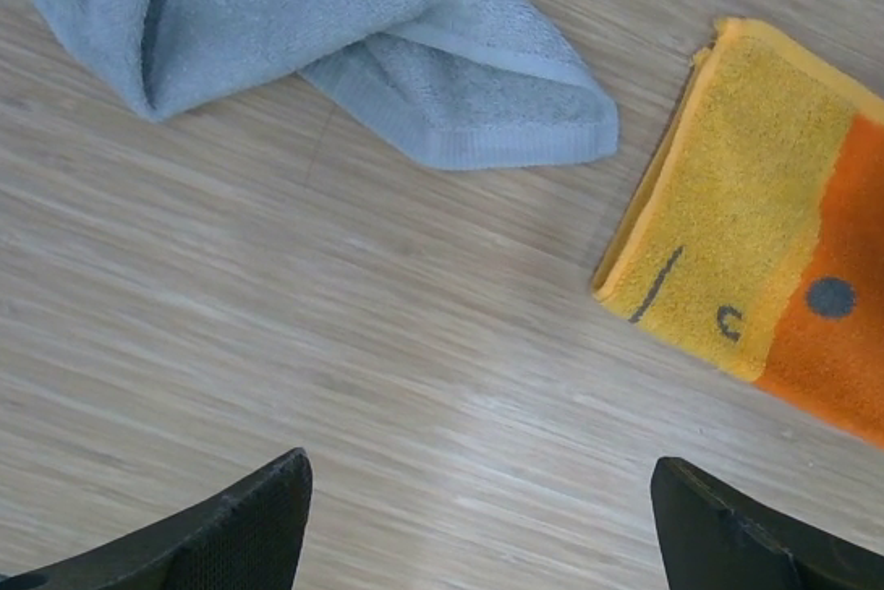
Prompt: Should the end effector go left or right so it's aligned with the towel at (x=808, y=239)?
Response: right

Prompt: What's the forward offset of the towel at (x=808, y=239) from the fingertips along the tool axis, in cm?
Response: 13.6 centimetres

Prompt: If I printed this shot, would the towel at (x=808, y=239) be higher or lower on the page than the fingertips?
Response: higher

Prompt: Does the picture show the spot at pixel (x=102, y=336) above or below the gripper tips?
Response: above

